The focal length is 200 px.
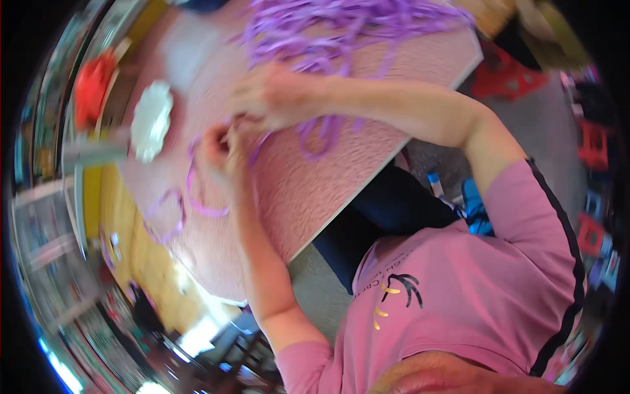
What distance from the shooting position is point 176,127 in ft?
1.069

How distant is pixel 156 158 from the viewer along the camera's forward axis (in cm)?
35.0

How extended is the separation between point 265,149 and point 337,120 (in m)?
0.122

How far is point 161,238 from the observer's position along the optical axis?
408mm

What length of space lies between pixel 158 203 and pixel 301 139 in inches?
15.28

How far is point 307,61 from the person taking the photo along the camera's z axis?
25.1cm

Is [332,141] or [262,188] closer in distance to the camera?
[332,141]

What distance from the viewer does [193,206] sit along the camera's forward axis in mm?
363

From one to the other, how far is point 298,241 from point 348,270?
0.753 ft

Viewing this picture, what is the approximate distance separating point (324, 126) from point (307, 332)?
0.336m

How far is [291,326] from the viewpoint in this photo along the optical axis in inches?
11.80

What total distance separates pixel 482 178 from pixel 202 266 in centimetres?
54.5

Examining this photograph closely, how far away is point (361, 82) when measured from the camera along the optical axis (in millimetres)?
204

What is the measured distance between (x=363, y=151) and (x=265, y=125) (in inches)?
5.64

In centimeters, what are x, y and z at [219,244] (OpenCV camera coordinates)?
(-19.9, 8.0, 37.0)

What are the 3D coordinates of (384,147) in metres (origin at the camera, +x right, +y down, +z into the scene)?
(0.098, -0.084, 0.278)

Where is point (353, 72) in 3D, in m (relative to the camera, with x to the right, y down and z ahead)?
(0.052, -0.195, 0.248)

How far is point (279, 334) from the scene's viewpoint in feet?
0.963

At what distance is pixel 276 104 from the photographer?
20.5 cm
